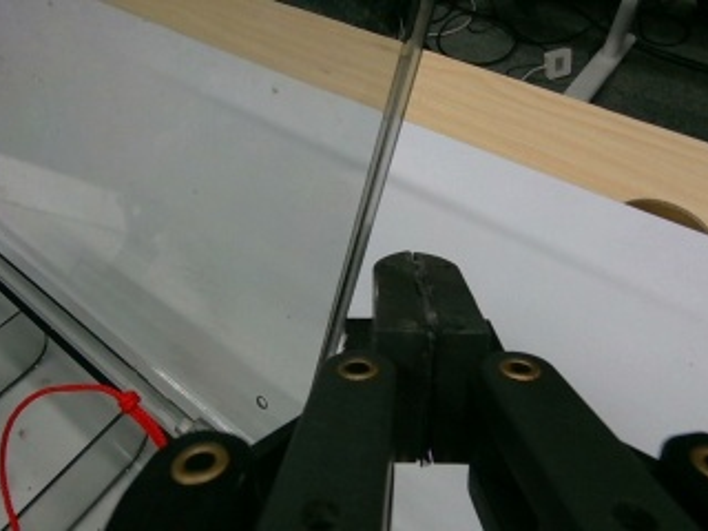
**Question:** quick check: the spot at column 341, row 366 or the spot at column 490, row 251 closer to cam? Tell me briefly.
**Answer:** The spot at column 341, row 366, by the look of it.

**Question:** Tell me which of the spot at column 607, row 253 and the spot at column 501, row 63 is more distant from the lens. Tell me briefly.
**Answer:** The spot at column 501, row 63 sits farther back.

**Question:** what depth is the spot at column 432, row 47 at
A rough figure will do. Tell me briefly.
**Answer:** Approximately 1466 mm.

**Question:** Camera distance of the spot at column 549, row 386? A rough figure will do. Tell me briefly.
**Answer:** Around 67 mm.

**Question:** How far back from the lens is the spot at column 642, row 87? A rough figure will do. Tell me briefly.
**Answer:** It's about 1308 mm away.

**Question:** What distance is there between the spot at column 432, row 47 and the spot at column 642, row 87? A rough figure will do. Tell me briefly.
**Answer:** About 612 mm.

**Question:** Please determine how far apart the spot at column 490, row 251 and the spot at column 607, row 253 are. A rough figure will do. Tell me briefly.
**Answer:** ~49 mm

